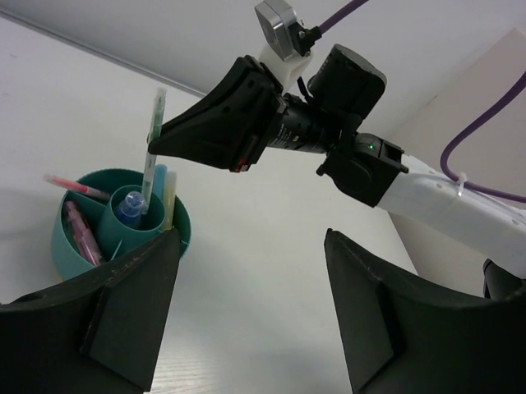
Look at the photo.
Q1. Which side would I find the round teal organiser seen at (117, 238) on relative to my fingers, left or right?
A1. Left

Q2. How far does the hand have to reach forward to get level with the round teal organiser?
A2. 110 mm

